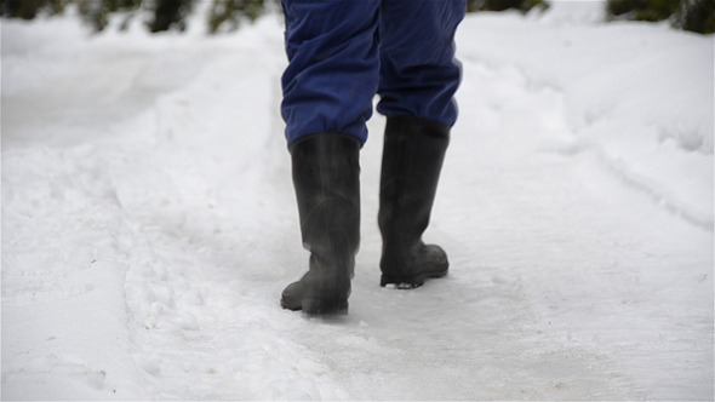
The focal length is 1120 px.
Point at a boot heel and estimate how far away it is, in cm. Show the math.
Pixel: (325, 306)
Edges: (302, 304), (347, 308)
Span in pixels = sqrt((347 - 302)^2 + (308 - 304)^2) = 45 px
Real span: about 9.0 cm
Distance = focal length * real span / span in pixels = 1120 * 9.0 / 45 = 224.0 cm
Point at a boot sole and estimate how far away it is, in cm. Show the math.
Pixel: (410, 280)
Edges: (379, 283), (446, 275)
Span in pixels = sqrt((446 - 379)^2 + (283 - 275)^2) = 67 px
Real span: about 15.4 cm
Distance = focal length * real span / span in pixels = 1120 * 15.4 / 67 = 257.4 cm
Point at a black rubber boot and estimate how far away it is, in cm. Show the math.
Pixel: (326, 220)
Edges: (322, 313), (330, 133)
Span in pixels = sqrt((330 - 322)^2 + (313 - 133)^2) = 180 px
Real span: about 35.9 cm
Distance = focal length * real span / span in pixels = 1120 * 35.9 / 180 = 223.4 cm
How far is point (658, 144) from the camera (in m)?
3.17
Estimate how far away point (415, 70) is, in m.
2.43
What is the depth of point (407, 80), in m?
2.45
